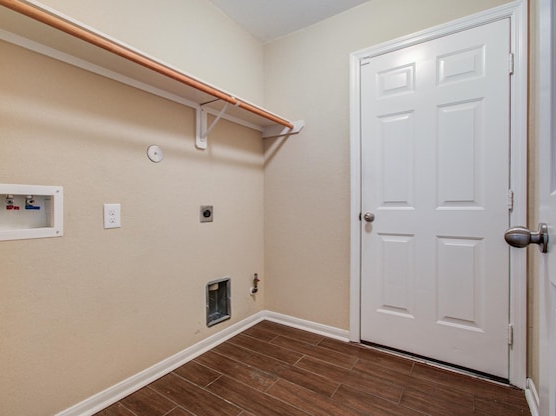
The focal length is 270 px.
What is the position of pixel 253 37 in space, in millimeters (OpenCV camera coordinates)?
(-201, -1435, 2311)

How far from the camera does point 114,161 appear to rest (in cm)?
143

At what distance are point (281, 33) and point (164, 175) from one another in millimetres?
1561

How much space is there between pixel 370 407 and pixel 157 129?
1875mm

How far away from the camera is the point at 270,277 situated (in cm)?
239

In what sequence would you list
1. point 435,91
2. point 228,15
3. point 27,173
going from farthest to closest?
point 228,15 > point 435,91 > point 27,173

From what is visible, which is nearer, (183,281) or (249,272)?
(183,281)

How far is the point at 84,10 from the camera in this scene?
1295 mm

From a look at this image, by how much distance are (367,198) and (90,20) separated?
185 centimetres

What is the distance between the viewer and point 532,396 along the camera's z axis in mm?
1346

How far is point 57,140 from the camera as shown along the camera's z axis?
1239mm

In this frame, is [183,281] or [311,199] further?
[311,199]

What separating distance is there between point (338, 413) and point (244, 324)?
3.46ft

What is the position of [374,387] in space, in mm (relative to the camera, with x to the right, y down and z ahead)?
(526, 983, 1501)

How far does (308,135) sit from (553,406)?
1.93 m

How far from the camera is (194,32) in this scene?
1.82 m

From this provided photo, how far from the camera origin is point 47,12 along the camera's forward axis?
38.1 inches

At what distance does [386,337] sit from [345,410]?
26.9 inches

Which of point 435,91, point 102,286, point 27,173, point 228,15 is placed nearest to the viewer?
point 27,173

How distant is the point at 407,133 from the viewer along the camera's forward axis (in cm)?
180

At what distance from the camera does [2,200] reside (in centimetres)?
112

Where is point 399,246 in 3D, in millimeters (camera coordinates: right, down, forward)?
(811, 258, 1835)

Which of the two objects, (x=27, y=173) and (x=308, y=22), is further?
(x=308, y=22)
